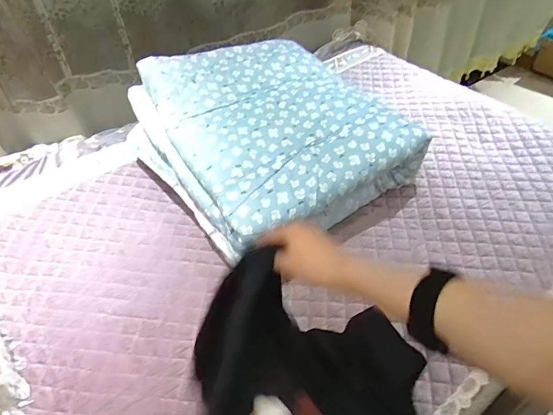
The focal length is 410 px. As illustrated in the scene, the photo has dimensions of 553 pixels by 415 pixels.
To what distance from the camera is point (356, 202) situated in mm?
786

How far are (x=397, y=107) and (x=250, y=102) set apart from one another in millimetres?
495

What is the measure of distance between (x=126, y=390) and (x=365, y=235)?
18.91 inches

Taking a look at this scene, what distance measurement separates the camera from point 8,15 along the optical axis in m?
0.80

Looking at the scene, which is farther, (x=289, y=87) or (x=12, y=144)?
(x=12, y=144)

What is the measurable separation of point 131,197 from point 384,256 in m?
0.52

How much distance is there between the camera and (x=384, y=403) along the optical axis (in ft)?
1.83

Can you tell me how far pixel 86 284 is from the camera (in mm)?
710

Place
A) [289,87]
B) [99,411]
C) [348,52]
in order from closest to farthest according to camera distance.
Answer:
[99,411], [289,87], [348,52]

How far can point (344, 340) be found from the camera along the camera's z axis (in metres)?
0.60

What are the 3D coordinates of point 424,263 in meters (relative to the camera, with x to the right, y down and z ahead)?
(0.260, 0.098, 0.725)

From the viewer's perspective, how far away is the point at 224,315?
1.462 ft

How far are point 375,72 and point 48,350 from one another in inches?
42.74

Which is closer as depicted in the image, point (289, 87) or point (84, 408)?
point (84, 408)

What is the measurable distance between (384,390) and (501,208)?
1.563ft

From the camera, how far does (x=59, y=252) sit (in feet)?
2.48

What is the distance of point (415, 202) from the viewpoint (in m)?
0.85

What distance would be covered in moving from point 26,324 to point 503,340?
2.239 ft

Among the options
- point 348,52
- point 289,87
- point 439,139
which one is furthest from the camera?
point 348,52

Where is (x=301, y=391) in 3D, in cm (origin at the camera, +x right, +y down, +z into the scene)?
(3.0, 22.2, 49.5)

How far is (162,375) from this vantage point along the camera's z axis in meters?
0.59

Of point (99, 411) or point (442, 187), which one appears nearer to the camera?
point (99, 411)

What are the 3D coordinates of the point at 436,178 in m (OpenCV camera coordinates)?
(0.349, -0.063, 0.896)
